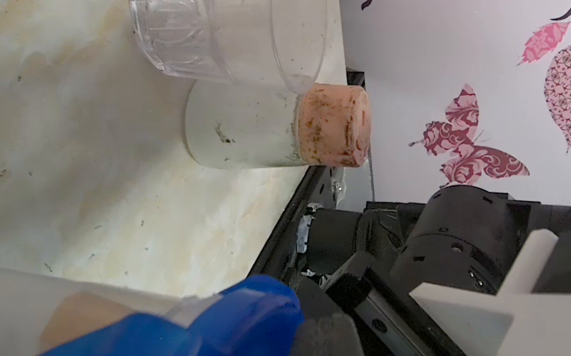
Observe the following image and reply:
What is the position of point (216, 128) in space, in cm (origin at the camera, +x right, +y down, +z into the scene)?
(-4.3, -3.2, 29.0)

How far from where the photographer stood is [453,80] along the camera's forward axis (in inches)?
26.72

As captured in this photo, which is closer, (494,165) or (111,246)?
(111,246)

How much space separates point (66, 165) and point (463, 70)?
0.603 metres

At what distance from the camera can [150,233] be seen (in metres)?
0.287

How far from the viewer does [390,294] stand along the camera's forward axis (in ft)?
0.576

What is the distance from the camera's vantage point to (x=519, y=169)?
2.358ft

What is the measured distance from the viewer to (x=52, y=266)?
0.226 metres

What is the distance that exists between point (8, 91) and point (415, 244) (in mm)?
199

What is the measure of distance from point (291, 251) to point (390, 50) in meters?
0.379

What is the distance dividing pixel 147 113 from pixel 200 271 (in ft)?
0.411

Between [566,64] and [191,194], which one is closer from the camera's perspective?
[191,194]

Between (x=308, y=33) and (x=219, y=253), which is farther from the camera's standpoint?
(x=219, y=253)

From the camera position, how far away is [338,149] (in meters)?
0.269

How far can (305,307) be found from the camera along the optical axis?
158mm

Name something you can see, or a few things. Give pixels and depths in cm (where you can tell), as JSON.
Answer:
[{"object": "cork-stoppered bottle", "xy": [275, 126], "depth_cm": 27.7}, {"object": "tan cap", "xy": [80, 313]}, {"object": "clear tumbler", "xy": [227, 10]}]

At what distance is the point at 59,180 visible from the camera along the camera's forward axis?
220mm

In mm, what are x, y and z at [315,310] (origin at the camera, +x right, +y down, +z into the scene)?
(11, 40, 158)
